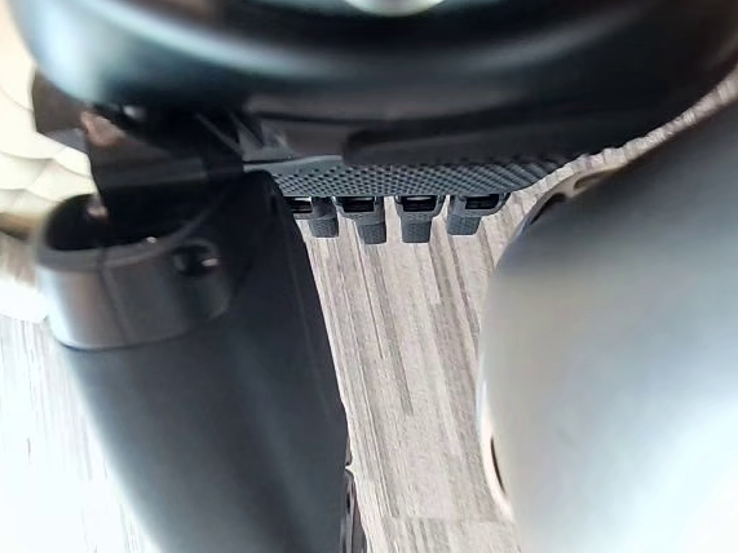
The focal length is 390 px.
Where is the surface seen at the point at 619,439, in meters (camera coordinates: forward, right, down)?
(0.065, 0.044, 0.028)

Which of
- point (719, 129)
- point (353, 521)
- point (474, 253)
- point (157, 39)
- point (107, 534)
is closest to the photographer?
point (157, 39)

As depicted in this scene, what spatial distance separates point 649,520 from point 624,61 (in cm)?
5.1

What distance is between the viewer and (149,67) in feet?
0.131

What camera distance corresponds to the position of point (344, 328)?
2.391 feet

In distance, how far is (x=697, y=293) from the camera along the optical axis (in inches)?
2.36

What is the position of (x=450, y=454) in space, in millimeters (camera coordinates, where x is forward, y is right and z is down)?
(606, 131, 284)

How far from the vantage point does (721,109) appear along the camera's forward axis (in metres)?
0.067

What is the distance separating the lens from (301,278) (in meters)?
0.064

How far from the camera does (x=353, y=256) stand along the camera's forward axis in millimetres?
730

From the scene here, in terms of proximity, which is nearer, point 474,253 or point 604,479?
point 604,479

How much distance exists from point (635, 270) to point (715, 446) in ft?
0.097

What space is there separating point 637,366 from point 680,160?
36mm

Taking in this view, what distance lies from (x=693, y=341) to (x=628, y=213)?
0.023 meters

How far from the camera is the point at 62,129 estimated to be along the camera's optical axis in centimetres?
4.8

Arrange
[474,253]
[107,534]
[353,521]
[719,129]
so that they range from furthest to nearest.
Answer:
[107,534] > [474,253] > [353,521] > [719,129]

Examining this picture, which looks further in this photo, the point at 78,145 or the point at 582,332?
the point at 582,332

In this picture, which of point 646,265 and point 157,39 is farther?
point 646,265

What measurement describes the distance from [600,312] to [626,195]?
22 millimetres

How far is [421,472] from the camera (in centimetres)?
62.9

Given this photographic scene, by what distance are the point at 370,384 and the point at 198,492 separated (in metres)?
0.665

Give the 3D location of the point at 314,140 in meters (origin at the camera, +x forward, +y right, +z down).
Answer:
(0.053, -0.007, -0.018)

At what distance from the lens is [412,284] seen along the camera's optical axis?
2.178ft
